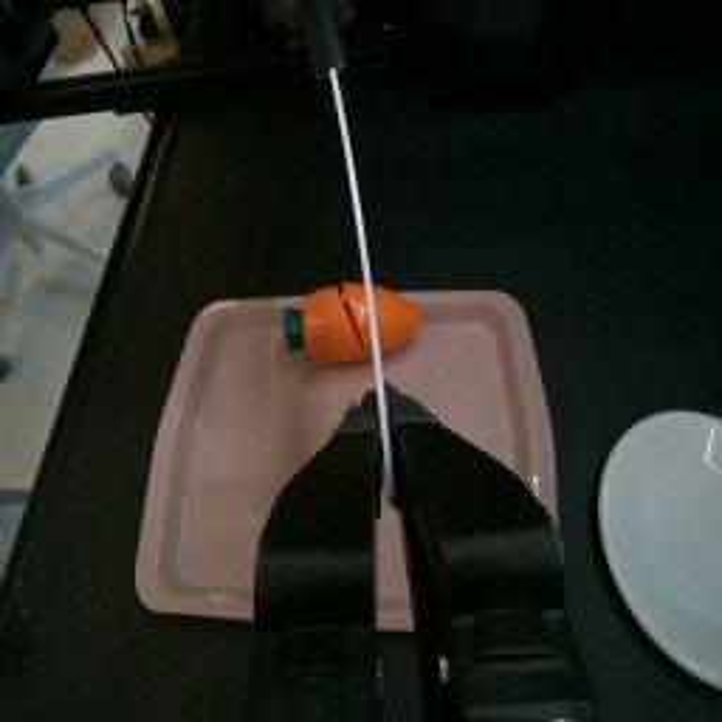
Q1. How far does the pink tray @ (201, 537) lie from the point of view of this shot? Reply in plain English.
A1. Depth: 25.9 cm.

Q2. Depth to the spot at (582, 153), please. Reply in plain English.
A2. Its depth is about 36.8 cm.

